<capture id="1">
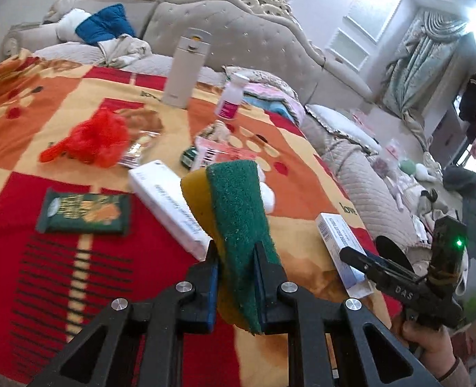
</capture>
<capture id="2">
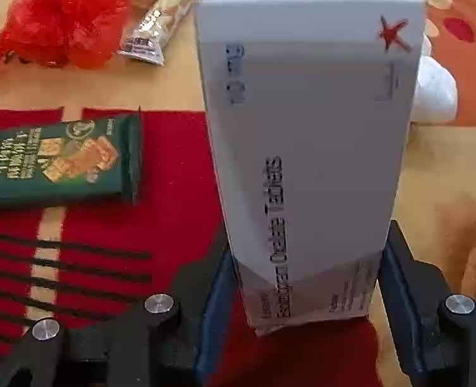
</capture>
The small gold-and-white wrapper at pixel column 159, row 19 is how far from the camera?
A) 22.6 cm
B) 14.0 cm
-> A
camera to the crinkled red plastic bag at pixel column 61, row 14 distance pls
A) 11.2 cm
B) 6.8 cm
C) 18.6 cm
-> C
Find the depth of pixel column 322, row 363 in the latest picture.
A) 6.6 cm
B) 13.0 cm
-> B
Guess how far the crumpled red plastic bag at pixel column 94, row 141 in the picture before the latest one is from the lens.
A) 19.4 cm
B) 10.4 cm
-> A
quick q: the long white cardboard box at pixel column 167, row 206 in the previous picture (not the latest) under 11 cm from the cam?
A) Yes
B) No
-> B
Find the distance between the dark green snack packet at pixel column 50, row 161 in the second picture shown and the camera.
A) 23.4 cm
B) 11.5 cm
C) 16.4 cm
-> C
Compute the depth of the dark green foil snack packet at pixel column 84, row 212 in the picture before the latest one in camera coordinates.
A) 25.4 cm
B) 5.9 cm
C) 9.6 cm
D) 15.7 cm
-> D
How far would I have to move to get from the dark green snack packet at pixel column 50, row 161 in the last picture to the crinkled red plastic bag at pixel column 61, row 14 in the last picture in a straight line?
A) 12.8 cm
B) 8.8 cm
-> B
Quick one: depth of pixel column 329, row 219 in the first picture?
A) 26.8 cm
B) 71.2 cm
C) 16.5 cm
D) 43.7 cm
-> A
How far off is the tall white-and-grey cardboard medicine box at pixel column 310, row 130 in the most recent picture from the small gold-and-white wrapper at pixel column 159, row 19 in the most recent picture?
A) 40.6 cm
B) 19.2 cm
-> B
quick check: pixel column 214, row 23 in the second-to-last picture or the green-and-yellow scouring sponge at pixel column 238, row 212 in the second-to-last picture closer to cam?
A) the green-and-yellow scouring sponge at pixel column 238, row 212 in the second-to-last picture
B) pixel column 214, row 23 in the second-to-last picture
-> A
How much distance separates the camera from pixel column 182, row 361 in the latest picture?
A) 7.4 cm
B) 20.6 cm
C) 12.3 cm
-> A
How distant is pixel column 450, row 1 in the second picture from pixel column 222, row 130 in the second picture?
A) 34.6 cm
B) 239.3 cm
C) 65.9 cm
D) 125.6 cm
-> A
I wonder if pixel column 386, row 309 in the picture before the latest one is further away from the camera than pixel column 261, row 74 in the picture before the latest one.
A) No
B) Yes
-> A
